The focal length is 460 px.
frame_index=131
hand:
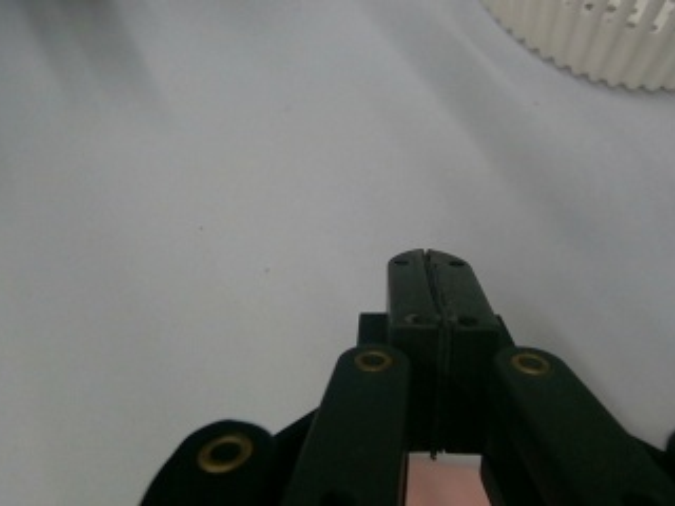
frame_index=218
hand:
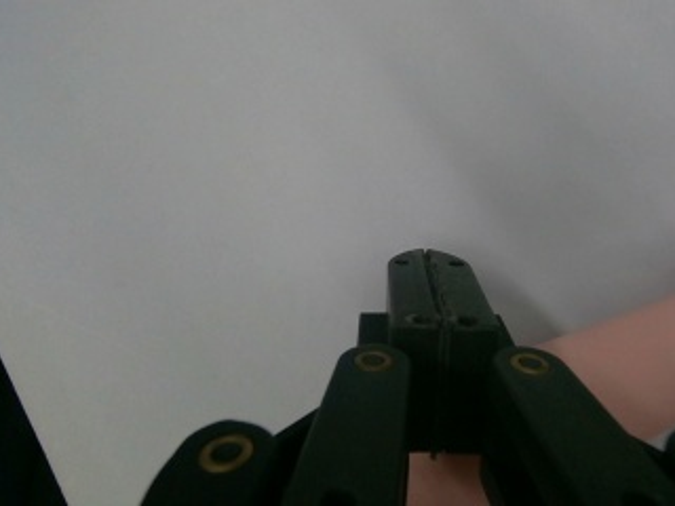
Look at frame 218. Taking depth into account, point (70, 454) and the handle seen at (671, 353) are 0.148 m apart.
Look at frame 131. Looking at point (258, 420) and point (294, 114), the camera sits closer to point (258, 420).
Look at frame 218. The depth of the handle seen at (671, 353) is 0.080 m.
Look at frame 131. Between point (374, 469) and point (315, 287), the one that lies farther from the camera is point (315, 287).
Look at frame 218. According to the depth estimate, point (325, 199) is 0.130 m from the camera.
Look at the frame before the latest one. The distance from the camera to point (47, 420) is 0.170 m.
